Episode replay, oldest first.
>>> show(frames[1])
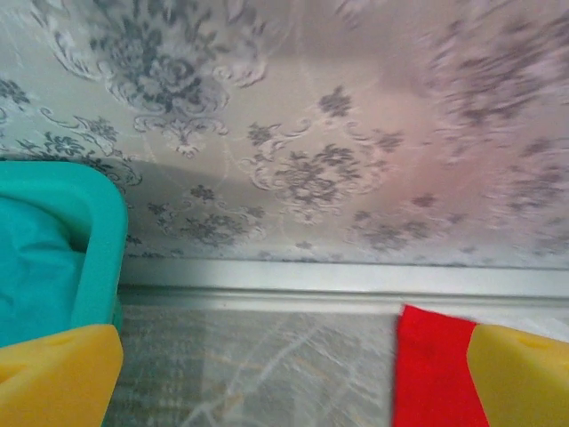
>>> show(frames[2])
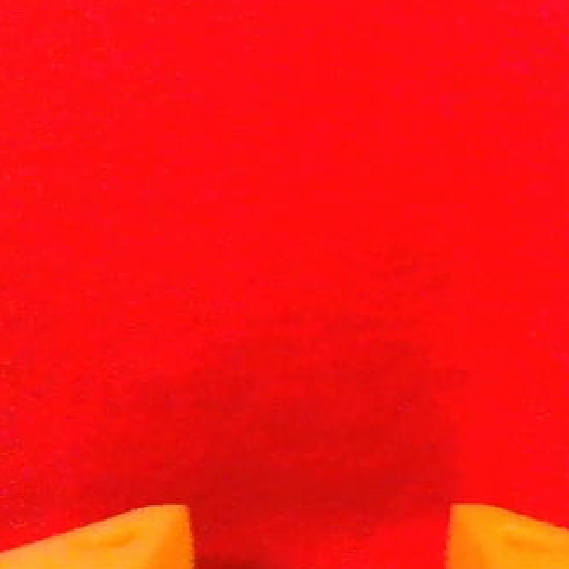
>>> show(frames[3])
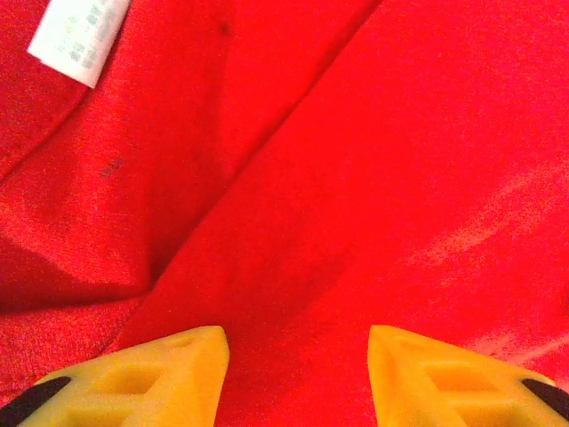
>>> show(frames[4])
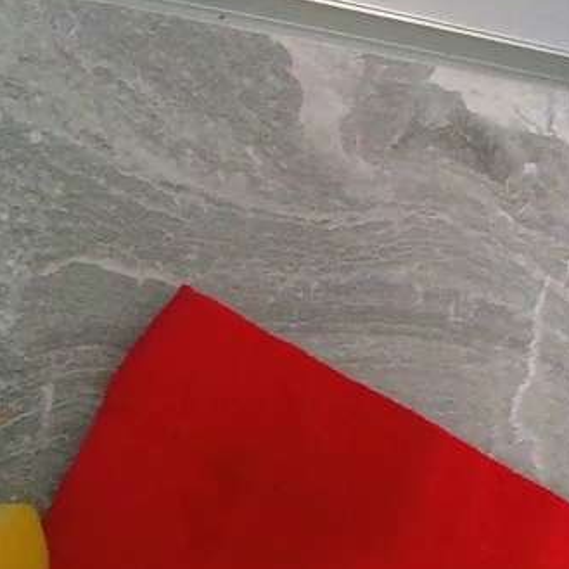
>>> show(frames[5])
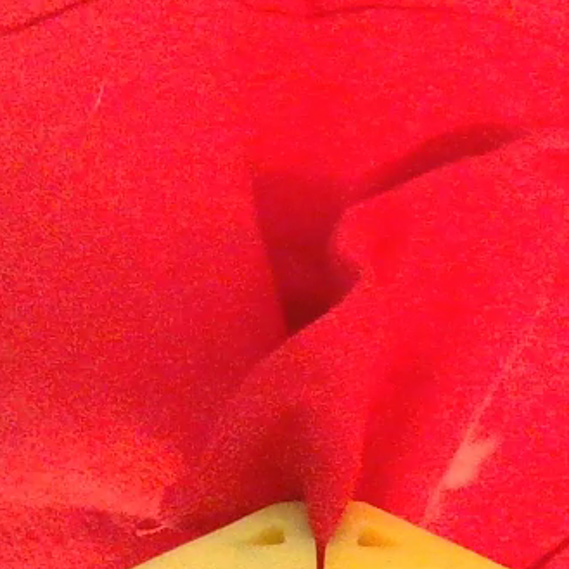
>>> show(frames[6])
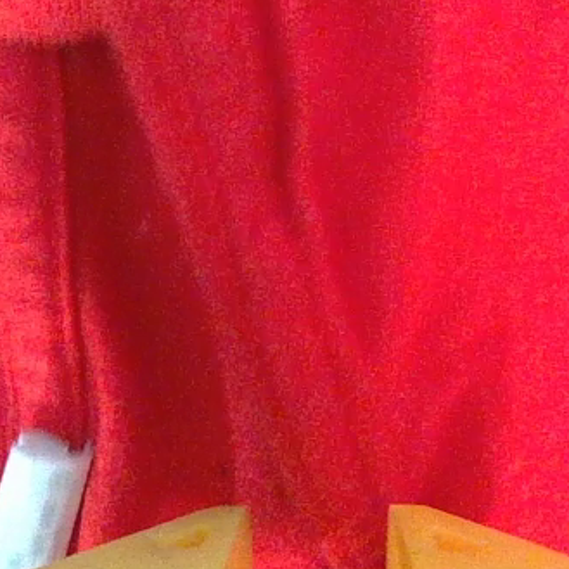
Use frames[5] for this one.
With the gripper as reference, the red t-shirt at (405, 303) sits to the right.
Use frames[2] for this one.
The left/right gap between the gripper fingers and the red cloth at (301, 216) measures 0.3 cm left.
